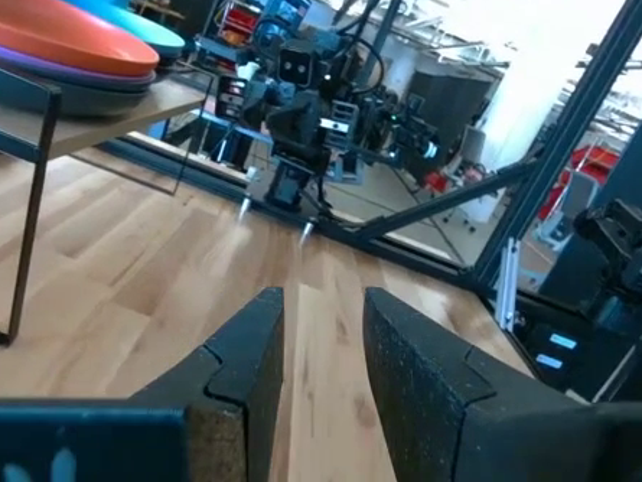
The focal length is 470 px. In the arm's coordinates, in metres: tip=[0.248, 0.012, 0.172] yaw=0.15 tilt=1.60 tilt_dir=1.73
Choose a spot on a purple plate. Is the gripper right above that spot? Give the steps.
Purple plate: at (38, 62)
Spot straight below the gripper: below the picture
Offset right in the picture ≈ -0.184 m
Offset up in the picture ≈ 0.223 m
Picture right, in the arm's axes = (cos(yaw), sin(yaw)) = (cos(0.15), sin(0.15)) = (0.989, 0.149)
Picture up, in the arm's axes = (-sin(yaw), cos(yaw)) = (-0.149, 0.989)
Move = offset right × picture right + offset up × picture up = -0.184 × (0.989, 0.149) + 0.223 × (-0.149, 0.989) = (-0.215, 0.193) m
Target = tip + move = (0.248, 0.012) + (-0.215, 0.193) = (0.033, 0.205) m
Length of the move = √((-0.215)² + 0.193²) = 0.289 m
Lined up (within 0.02 m)? 0.289 ≥ 0.02, so no
